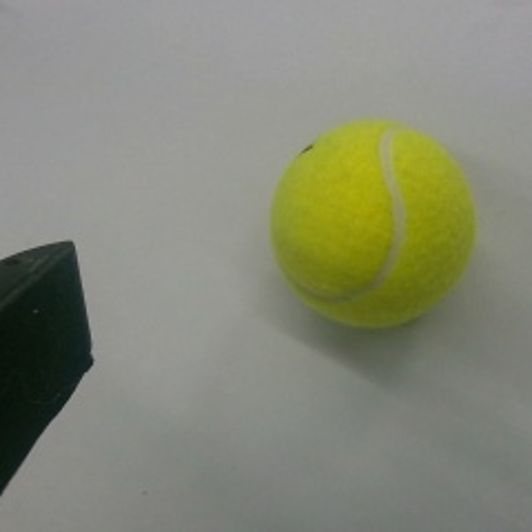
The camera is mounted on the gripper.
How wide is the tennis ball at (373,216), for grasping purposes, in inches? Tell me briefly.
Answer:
Looks like 2.4 inches.
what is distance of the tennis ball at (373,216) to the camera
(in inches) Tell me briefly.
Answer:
That's 5.0 inches.
